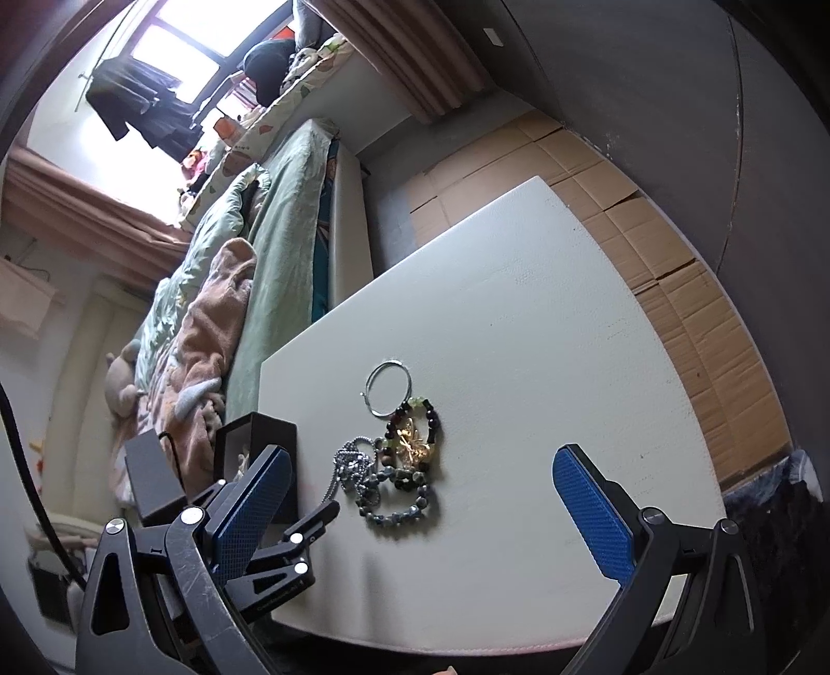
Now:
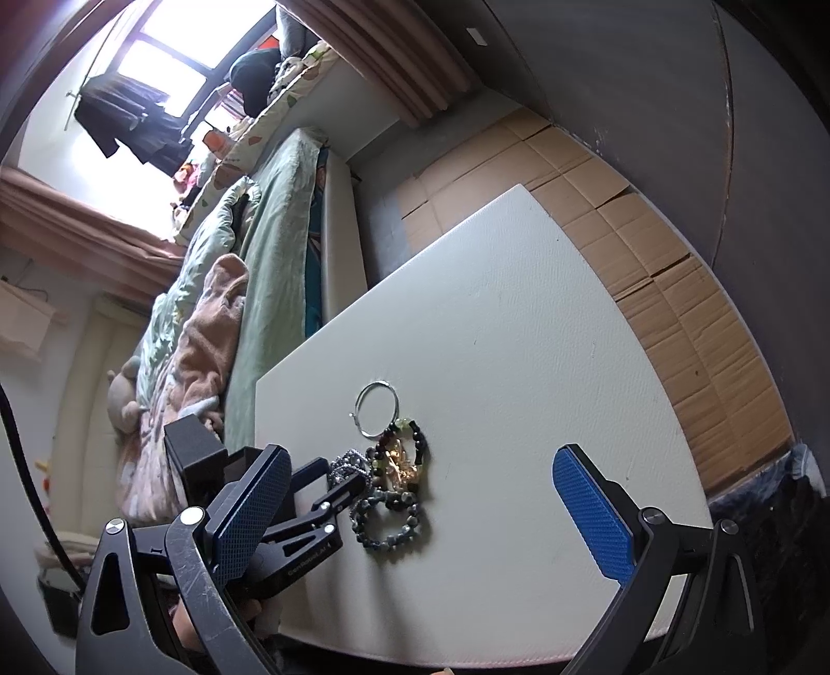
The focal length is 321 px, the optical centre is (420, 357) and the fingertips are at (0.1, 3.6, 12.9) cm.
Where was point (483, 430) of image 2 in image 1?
[499, 411]
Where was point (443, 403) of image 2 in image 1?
[459, 384]
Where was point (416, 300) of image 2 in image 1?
[432, 283]
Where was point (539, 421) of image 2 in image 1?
[556, 407]
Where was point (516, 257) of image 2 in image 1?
[535, 245]
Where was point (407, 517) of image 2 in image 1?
[416, 497]
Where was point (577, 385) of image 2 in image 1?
[595, 373]
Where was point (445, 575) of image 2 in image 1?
[453, 557]
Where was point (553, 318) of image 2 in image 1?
[571, 305]
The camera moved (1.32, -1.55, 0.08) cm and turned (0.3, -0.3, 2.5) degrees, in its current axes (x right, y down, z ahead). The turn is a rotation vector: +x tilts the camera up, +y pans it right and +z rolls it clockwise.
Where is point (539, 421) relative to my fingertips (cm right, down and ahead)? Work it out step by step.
Match in image 1: (556, 407)
Lens distortion: too large to triangulate
Depth by eye ≈ 18.9 cm
Right of the camera ≈ 7.5 cm
Down from the camera ≈ 4.0 cm
Offset = (right, down, depth) - fingertips = (7.5, 4.0, 18.9) - (0.1, 3.6, 12.9) = (7.4, 0.4, 6.0) cm
Between the fingers? no
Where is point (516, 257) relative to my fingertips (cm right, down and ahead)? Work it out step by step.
Match in image 1: (535, 245)
Lens distortion: too large to triangulate
Depth by eye ≈ 23.7 cm
Right of the camera ≈ 7.7 cm
Down from the camera ≈ -7.9 cm
Offset = (right, down, depth) - fingertips = (7.7, -7.9, 23.7) - (0.1, 3.6, 12.9) = (7.6, -11.5, 10.8) cm
Between the fingers? no
